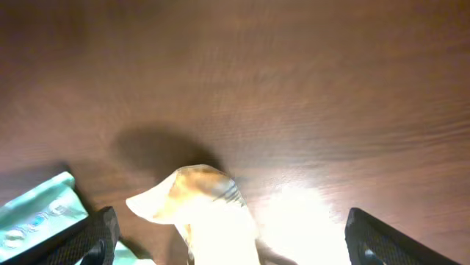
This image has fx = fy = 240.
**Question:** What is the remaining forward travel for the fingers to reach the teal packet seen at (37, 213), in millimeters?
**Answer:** 61 mm

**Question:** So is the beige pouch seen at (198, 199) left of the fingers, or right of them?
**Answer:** left

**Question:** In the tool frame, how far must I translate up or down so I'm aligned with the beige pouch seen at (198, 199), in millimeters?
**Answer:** 43 mm down

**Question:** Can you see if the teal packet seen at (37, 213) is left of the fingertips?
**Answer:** yes

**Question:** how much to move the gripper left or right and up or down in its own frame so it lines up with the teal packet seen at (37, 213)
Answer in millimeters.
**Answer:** 145 mm to the left, 57 mm down

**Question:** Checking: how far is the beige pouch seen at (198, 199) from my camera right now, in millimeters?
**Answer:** 170 mm

